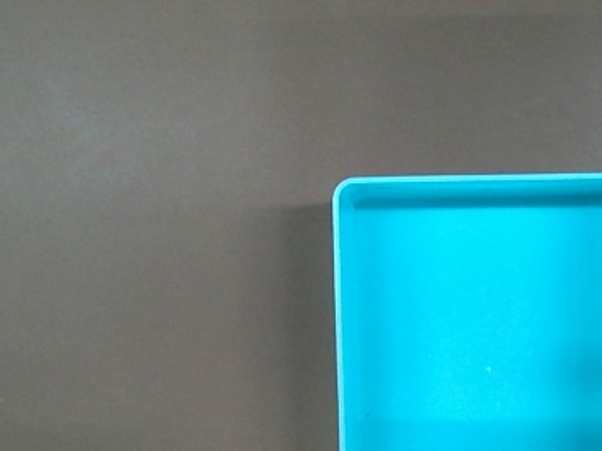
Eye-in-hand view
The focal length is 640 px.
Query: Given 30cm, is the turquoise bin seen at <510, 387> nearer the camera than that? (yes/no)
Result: no
